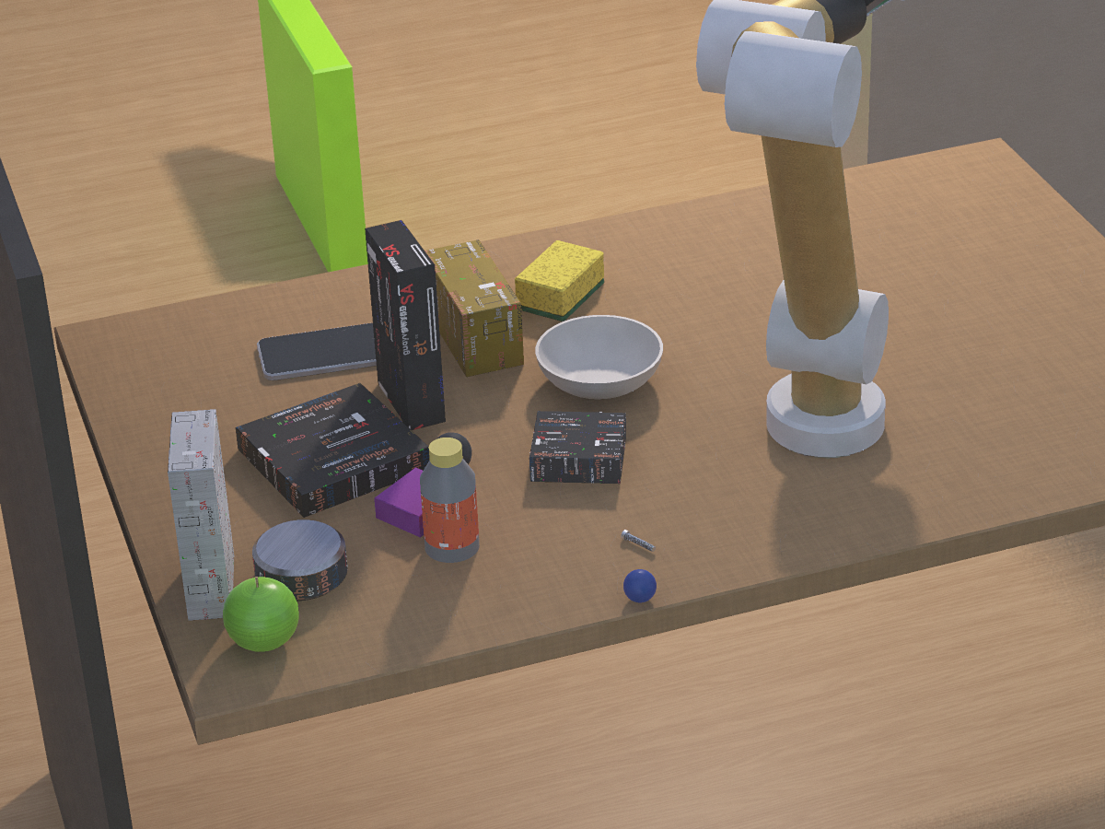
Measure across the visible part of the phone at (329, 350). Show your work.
Physical size ≈ 11.7 cm
Edge pixels: (261, 360), (374, 344)
Apparent size = √((374 − 261)² + (360 − 344)²) = 114 px
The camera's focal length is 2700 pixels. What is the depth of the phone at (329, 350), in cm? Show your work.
Distance = focal length × physical size / apparent size = 2700 × 11.7 / 114 = 277.1 cm
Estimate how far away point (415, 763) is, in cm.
317.2
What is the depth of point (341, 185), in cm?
401.9
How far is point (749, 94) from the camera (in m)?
2.293
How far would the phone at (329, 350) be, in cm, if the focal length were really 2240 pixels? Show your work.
Distance = focal length × physical size / apparent size = 2240 × 11.7 / 114 = 229.9 cm
